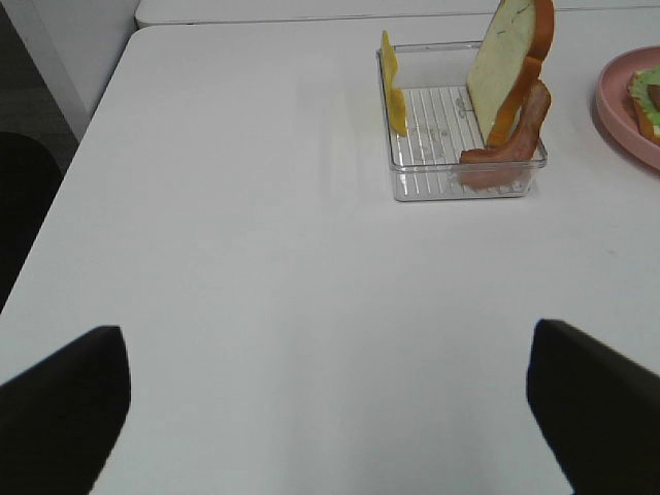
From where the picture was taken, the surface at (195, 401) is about 14.2 inches away.
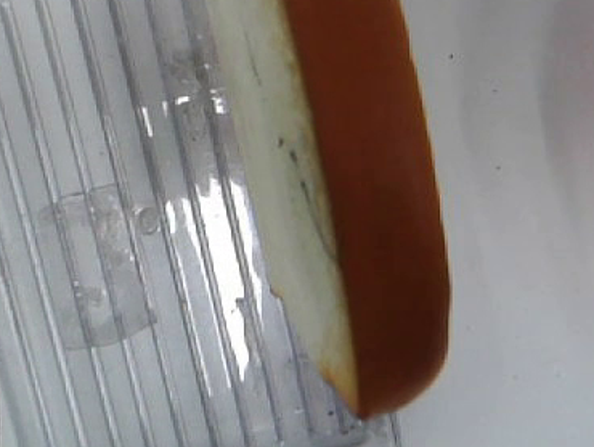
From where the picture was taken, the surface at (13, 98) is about 10.1 inches away.
